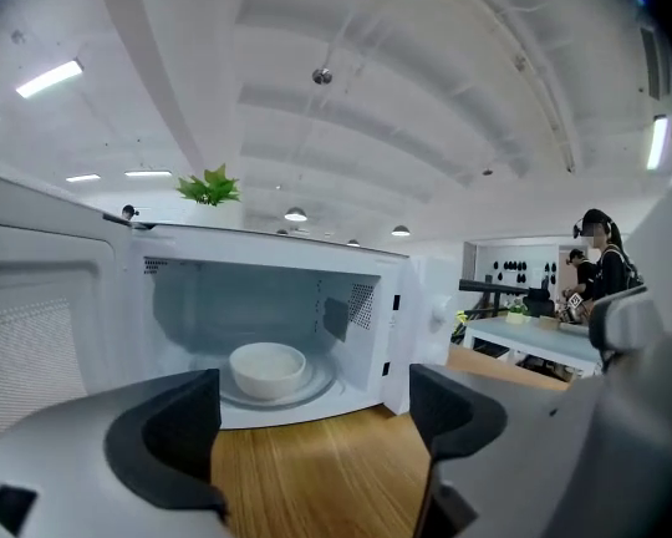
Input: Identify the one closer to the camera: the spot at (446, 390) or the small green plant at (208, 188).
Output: The spot at (446, 390).
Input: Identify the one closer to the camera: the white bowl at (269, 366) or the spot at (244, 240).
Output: The spot at (244, 240).
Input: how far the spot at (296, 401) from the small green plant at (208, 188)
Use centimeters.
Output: Approx. 32.3 cm.
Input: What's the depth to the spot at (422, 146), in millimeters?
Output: Approx. 3343 mm.
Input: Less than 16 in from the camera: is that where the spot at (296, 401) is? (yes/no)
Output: Yes.
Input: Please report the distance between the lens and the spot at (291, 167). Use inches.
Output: Approx. 161.8 in.
